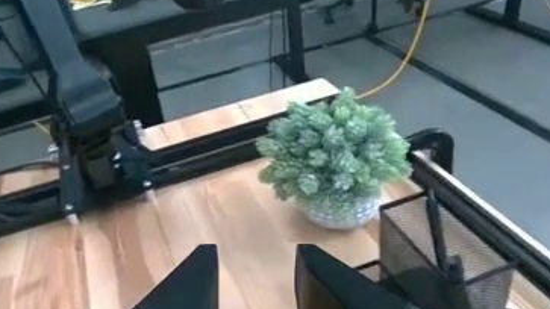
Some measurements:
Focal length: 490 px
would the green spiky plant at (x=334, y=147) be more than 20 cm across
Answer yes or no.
no
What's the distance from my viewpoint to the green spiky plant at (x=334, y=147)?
Somewhere near 47.4 cm.
